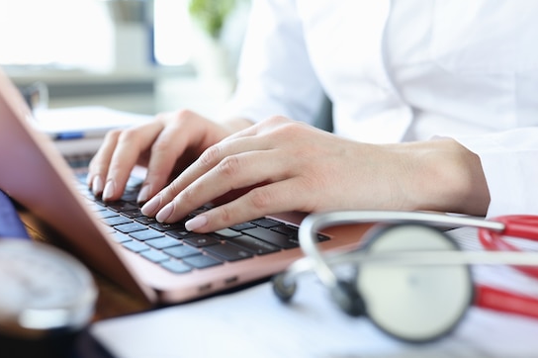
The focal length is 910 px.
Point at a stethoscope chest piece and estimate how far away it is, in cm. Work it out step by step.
Pixel: (412, 284)
Opposite edges: (374, 231), (448, 332)
Apparent size = sqrt((448 - 374)**2 + (332 - 231)**2) = 125 px
Real size ~ 4.8 cm
Distance from the camera = focal length * real size / apparent size = 910 * 4.8 / 125 = 34.9 cm
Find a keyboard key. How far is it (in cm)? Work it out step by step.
Pixel: (254, 244)
Opposite edges: (228, 240), (278, 250)
Apparent size = sqrt((278 - 228)**2 + (250 - 240)**2) = 51 px
Real size ~ 2.4 cm
Distance from the camera = focal length * real size / apparent size = 910 * 2.4 / 51 = 42.8 cm
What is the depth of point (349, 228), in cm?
46.7
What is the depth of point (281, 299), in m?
0.374
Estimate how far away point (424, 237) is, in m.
0.353
